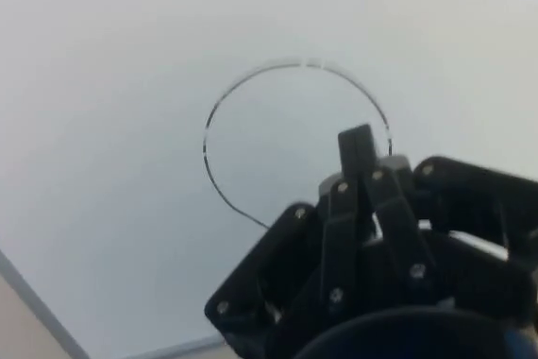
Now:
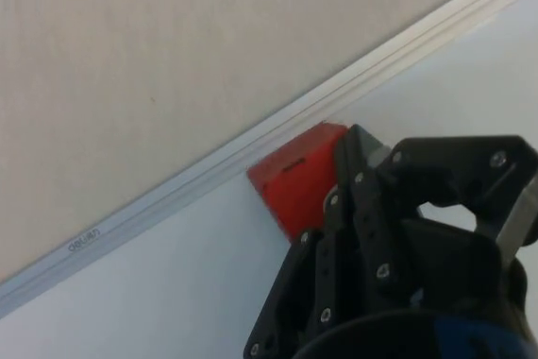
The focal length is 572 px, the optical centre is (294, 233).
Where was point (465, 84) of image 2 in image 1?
out of view
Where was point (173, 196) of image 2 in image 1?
out of view
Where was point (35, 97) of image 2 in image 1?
out of view
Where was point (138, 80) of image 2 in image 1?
out of view
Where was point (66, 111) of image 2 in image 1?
out of view
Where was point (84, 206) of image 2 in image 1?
out of view
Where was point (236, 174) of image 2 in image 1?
out of view
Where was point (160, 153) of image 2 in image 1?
out of view
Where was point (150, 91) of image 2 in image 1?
out of view
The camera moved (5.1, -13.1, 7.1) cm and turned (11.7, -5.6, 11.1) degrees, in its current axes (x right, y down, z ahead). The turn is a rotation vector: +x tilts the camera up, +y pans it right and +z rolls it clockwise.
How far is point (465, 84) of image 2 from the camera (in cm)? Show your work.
In image 1: out of view, so can't triangulate
Depth by eye ≈ 29.5 cm
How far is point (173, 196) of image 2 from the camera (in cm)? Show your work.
In image 1: out of view, so can't triangulate
Depth by eye ≈ 32.1 cm
